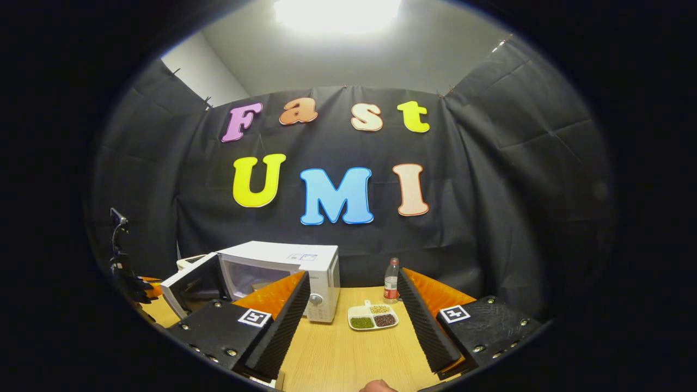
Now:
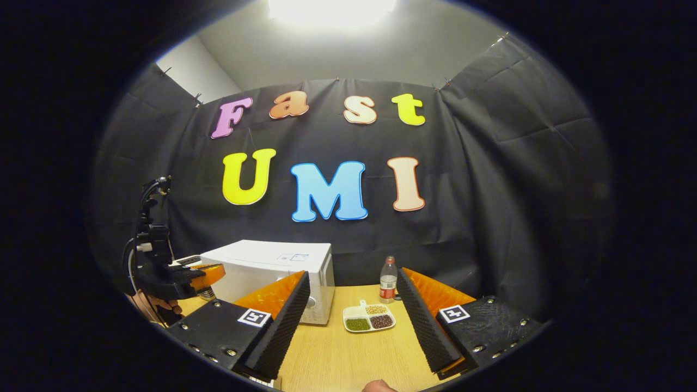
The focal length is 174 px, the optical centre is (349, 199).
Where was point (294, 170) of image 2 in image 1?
[303, 174]
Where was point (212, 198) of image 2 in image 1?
[222, 200]
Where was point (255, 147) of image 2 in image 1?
[266, 152]
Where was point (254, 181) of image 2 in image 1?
[264, 185]
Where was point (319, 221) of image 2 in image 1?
[327, 224]
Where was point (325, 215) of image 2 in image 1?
[333, 219]
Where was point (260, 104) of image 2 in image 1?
[270, 110]
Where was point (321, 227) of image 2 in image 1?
[328, 230]
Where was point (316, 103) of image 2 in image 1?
[324, 109]
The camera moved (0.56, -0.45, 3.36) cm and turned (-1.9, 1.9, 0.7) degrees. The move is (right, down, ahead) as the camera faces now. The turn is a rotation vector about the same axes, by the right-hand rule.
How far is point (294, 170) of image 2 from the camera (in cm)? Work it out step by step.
Same point in image 1: (303, 174)
Lens distortion: small
Corrected for the turn = (303, 174) rotated by (1.9, -1.9, -0.7) degrees = (296, 168)
Parallax in x = 296 − 294 = 2 px, too small to triangulate
Estimated depth ≈ 78.7 cm
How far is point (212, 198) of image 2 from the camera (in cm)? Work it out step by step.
Same point in image 1: (222, 200)
Lens distortion: too large to triangulate
Estimated depth ≈ 72.7 cm
